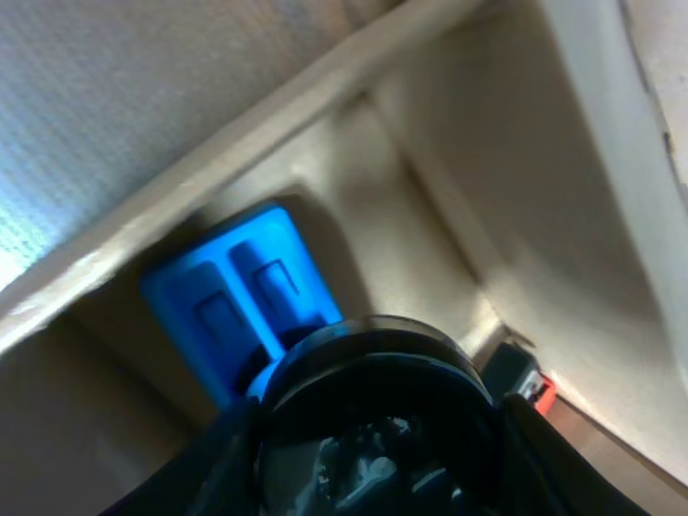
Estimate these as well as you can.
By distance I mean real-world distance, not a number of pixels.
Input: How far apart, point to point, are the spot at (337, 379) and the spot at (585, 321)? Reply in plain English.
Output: It's about 101 mm.
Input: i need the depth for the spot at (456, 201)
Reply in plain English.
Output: That's 167 mm.
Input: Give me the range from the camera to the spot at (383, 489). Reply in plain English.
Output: 80 mm or so.
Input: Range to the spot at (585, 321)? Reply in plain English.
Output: Looks like 143 mm.
